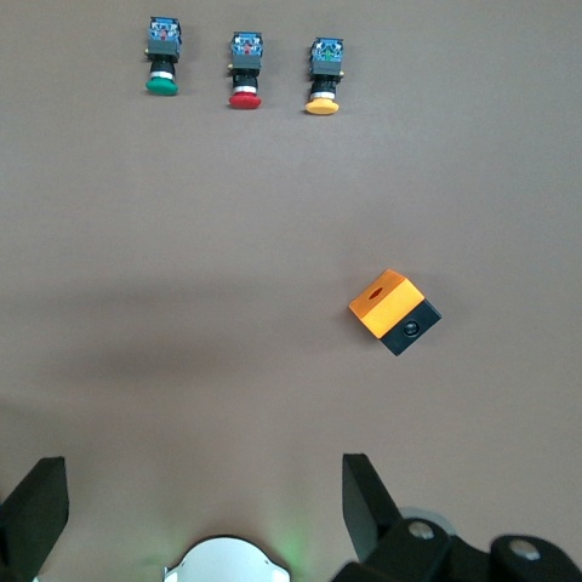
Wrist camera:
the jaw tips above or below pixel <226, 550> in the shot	above
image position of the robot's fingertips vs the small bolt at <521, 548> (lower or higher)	higher
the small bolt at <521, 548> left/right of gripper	right
